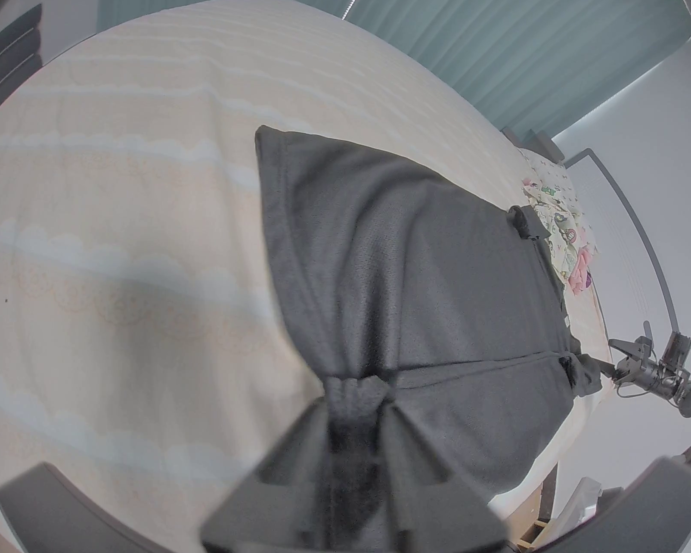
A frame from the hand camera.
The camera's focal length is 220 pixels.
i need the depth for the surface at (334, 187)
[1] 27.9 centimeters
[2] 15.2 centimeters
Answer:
2
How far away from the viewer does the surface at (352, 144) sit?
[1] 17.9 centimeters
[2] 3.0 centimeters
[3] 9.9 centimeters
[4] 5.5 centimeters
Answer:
1
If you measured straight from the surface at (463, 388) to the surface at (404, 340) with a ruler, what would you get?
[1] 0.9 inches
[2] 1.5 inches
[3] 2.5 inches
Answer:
3
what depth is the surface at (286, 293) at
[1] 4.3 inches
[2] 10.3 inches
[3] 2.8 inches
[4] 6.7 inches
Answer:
1
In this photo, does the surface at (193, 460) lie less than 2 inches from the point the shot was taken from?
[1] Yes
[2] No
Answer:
2
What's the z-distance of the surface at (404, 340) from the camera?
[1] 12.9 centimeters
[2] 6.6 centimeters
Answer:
1
